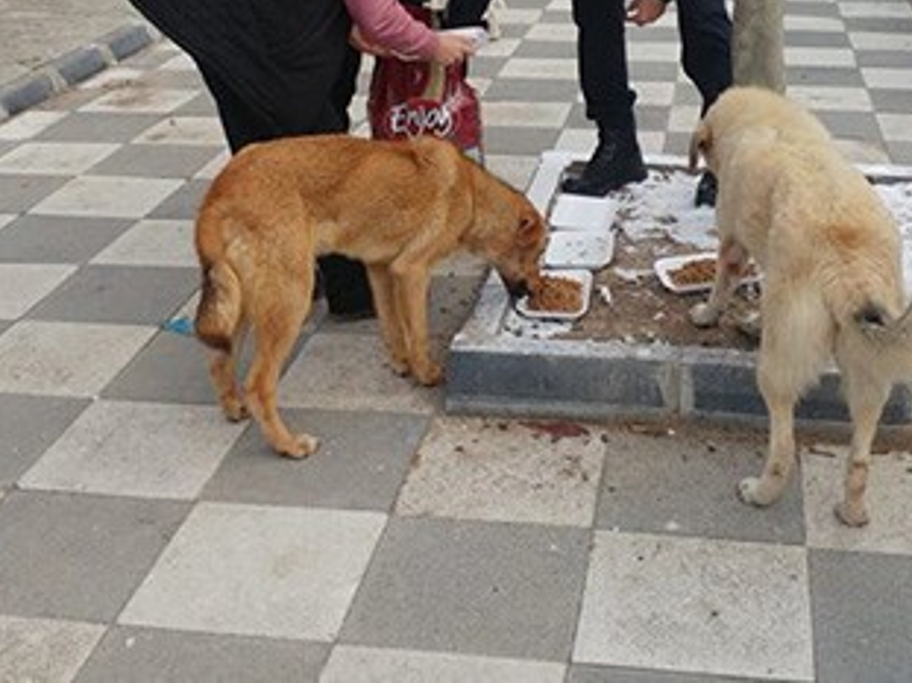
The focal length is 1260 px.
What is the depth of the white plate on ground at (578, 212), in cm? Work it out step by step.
Opposite edges: (550, 209), (617, 216)
True size ≈ 22.6 cm
Apparent size = √((617 - 550)² + (216 - 209)²) = 67 px
Depth = focal length × true size / apparent size = 1260 × 22.6 / 67 = 425.0 cm
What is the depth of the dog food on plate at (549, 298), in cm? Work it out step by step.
Opposite edges: (517, 301), (589, 301)
True size ≈ 21.2 cm
Apparent size = 589 - 517 = 72 px
Depth = focal length × true size / apparent size = 1260 × 21.2 / 72 = 371.0 cm
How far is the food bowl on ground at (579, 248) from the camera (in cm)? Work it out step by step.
Opposite edges: (545, 248), (615, 251)
True size ≈ 22.1 cm
Apparent size = √((615 - 545)² + (251 - 248)²) = 70 px
Depth = focal length × true size / apparent size = 1260 × 22.1 / 70 = 397.8 cm
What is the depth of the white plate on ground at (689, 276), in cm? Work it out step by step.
Opposite edges: (653, 273), (716, 267)
True size ≈ 19.6 cm
Apparent size = √((716 - 653)² + (273 - 267)²) = 63 px
Depth = focal length × true size / apparent size = 1260 × 19.6 / 63 = 392.0 cm
